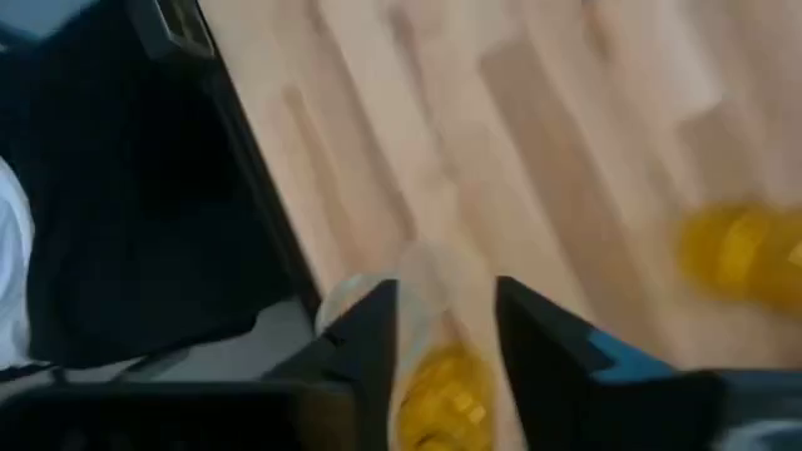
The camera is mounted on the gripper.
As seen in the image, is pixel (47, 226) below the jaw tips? No.
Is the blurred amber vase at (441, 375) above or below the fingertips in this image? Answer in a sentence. In the image, the blurred amber vase at (441, 375) is below the fingertips.
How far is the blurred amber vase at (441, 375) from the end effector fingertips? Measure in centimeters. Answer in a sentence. Measured from the fingertips, the blurred amber vase at (441, 375) is 19.2 cm away.
